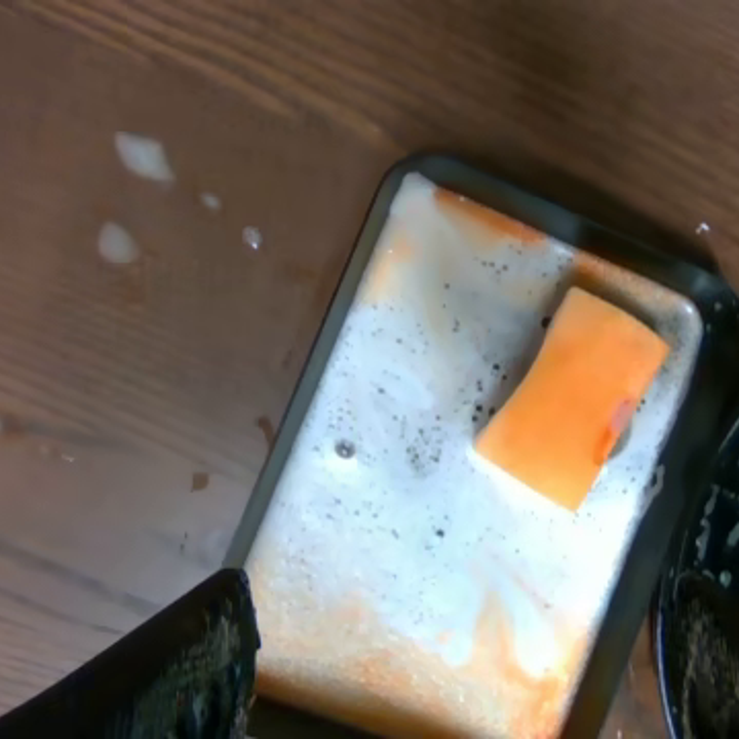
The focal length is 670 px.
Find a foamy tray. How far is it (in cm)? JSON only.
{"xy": [452, 596], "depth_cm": 32.4}
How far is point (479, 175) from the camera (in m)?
0.33
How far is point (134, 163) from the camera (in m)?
0.32
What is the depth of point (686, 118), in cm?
35.8
